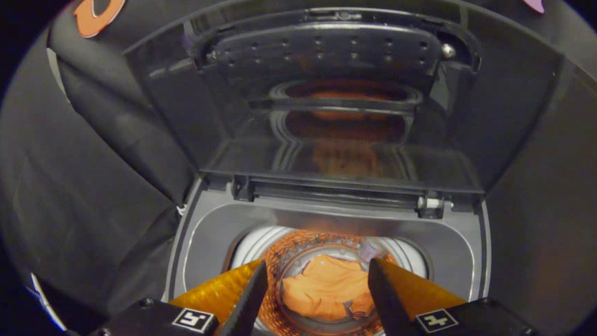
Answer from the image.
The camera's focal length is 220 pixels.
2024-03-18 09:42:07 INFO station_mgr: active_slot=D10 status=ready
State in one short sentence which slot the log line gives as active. The active slot is D10.
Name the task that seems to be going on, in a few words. loading or unloading a small washing machine
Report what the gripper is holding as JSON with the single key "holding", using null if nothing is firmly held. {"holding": null}
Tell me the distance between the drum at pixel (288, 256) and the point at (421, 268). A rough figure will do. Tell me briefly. ~0.17 m
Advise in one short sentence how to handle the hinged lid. Move the lid gently on its hinges and keep the gripper clear before closing it.
